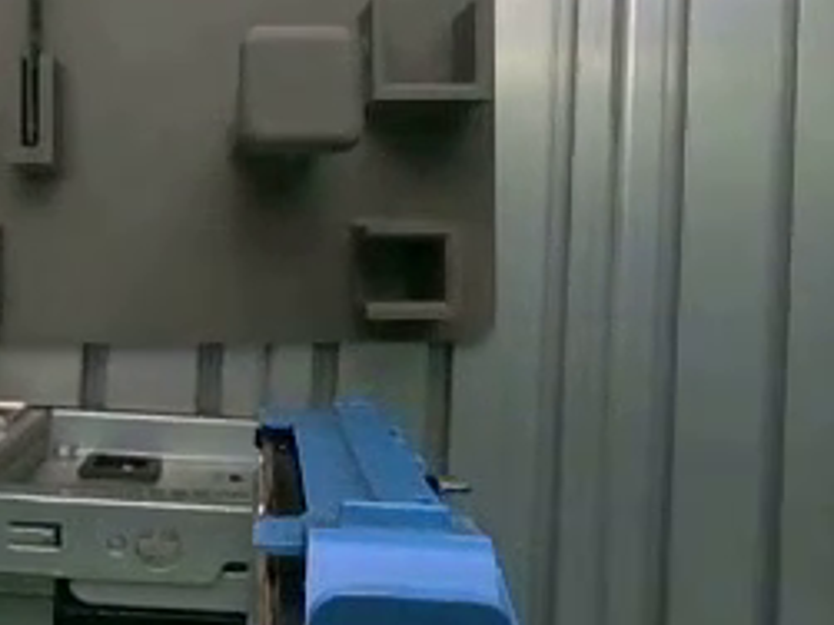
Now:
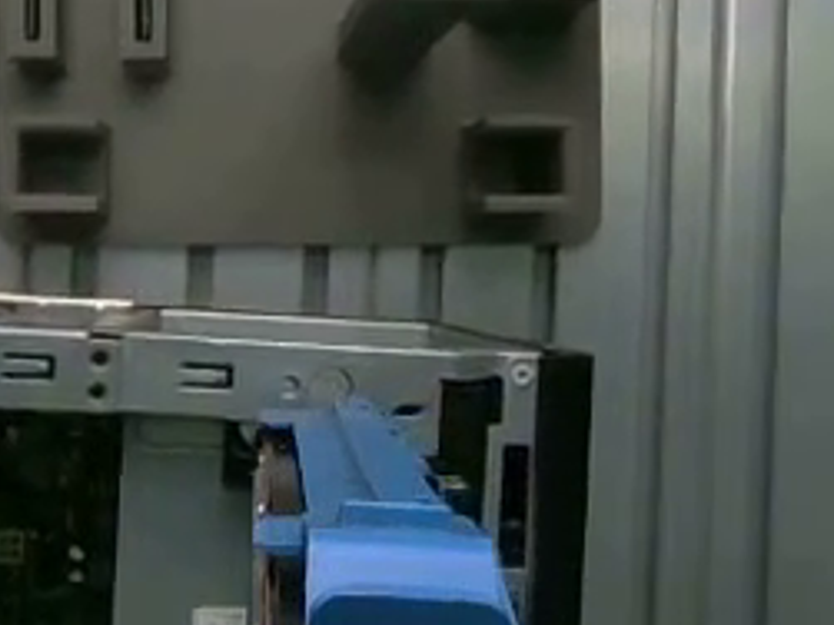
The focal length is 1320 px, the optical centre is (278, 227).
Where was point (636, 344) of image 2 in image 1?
[531, 440]
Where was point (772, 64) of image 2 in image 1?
[670, 159]
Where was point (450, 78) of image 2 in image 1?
[340, 178]
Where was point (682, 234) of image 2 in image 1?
[578, 330]
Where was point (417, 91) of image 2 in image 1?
[309, 189]
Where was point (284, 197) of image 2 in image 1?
[176, 296]
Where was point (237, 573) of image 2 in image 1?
out of view
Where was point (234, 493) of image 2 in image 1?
out of view
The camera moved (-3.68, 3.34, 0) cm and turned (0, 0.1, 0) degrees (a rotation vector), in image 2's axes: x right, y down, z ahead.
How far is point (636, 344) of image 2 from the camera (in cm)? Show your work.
Same point in image 1: (531, 440)
Lens distortion: small
Without the rotation = (531, 440) rotated by (0, -0.1, 0) degrees = (529, 440)
Parallax in x = 529 − 636 = -107 px
Pixels from centre = 529 − 278 = 251 px
Depth = (focal length × move right − pixels from centre × move ahead) ÷ parallax = (1320 × (-3.68) − 251 × 0) ÷ (-107) = (-4857.6 − 0) ÷ (-107) = -4857.6 ÷ (-107) = 45.4 cm
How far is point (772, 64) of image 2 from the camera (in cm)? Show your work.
Same point in image 1: (670, 159)
Lens distortion: small
Without the rotation = (670, 159) rotated by (0, -0.1, 0) degrees = (667, 159)
Parallax in x = 667 − 772 = -105 px
Pixels from centre = 667 − 278 = 389 px
Depth = (focal length × move right − pixels from centre × move ahead) ÷ parallax = (1320 × (-3.68) − 389 × 0) ÷ (-105) = (-4857.6 − 0) ÷ (-105) = -4857.6 ÷ (-105) = 46.3 cm
